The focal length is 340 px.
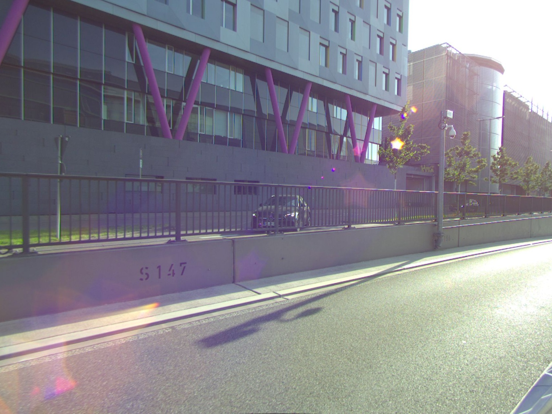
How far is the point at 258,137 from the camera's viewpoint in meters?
30.3

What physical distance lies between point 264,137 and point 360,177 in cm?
1259

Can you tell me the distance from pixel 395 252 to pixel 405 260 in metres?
0.77

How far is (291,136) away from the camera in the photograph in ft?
108

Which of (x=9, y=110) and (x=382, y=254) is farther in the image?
(x=9, y=110)

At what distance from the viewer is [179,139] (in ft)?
78.1

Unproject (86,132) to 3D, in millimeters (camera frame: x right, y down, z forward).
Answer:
(-11068, -4164, 20150)

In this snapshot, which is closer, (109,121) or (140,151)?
(140,151)

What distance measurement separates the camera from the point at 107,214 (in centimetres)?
2034

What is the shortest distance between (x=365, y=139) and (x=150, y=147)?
24.4m

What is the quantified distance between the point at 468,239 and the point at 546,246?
10.9 feet

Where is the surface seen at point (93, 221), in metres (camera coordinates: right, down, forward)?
(-8.62, 0.66, 16.34)

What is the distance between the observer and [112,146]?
21.1 m

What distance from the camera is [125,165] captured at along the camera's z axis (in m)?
21.6

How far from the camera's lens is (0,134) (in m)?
17.6

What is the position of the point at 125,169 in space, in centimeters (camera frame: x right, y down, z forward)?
(-943, -229, 2161)

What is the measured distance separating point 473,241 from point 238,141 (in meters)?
20.0

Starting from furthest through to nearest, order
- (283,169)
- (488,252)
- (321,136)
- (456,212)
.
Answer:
1. (321,136)
2. (283,169)
3. (456,212)
4. (488,252)

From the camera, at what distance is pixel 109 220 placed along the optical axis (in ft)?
55.9

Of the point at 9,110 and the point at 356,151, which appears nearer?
the point at 9,110

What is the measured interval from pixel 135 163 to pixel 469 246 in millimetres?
19075

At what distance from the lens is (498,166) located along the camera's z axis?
34.0m

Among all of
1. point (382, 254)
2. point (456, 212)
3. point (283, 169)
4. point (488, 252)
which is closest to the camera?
point (382, 254)
